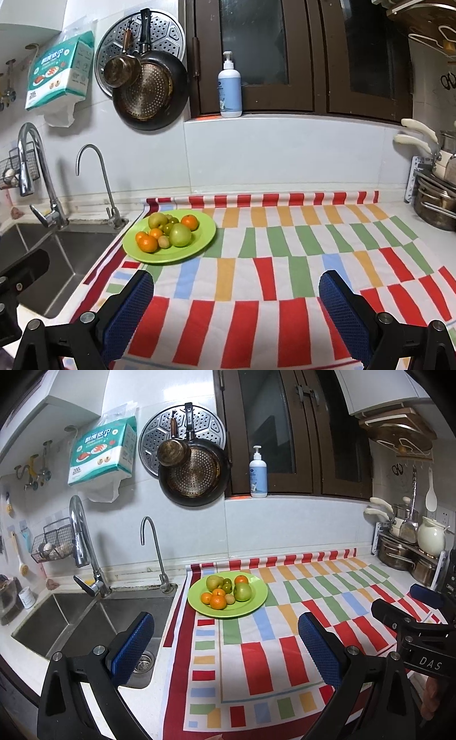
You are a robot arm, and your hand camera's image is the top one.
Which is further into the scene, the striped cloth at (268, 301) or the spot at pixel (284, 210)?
spot at pixel (284, 210)
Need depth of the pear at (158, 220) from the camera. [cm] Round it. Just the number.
49
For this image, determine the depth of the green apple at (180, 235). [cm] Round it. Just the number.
43
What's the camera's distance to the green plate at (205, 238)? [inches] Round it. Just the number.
18
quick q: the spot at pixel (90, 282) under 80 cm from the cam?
Yes.
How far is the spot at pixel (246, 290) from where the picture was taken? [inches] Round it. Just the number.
13
